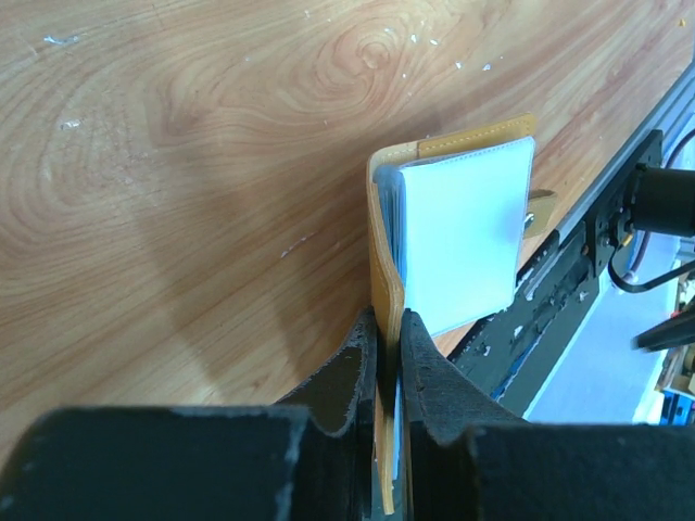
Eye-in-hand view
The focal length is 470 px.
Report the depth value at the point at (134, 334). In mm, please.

141 mm.

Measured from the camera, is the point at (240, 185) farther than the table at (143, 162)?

Yep.

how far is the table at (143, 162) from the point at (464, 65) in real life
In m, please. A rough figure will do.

0.16 m.

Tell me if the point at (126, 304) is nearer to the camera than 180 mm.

Yep.

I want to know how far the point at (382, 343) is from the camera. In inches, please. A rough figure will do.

5 in.

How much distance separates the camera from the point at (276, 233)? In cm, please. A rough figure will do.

17 cm.

